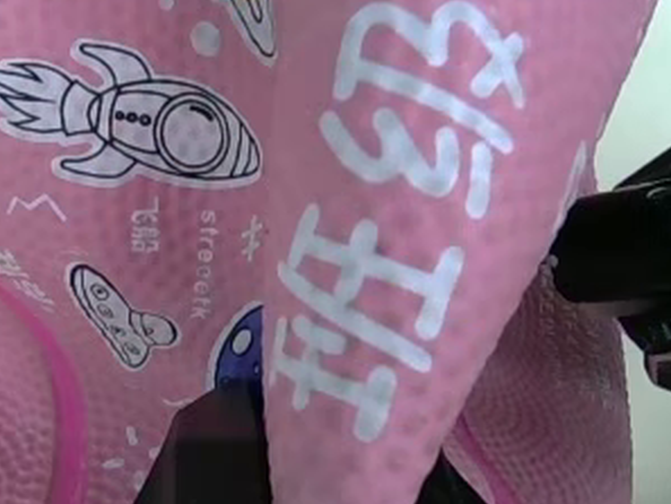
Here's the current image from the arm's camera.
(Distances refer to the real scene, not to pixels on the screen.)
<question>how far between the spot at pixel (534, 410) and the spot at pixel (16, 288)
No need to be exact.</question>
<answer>I get 8 cm.</answer>
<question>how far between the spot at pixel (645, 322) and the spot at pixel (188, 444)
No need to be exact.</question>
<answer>I get 9 cm.</answer>
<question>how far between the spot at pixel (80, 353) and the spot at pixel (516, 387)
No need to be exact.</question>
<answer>I get 6 cm.</answer>
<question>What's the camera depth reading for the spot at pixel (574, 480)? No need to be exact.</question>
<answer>13 cm, roughly.</answer>
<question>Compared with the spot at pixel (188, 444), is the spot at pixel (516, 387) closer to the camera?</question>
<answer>no</answer>
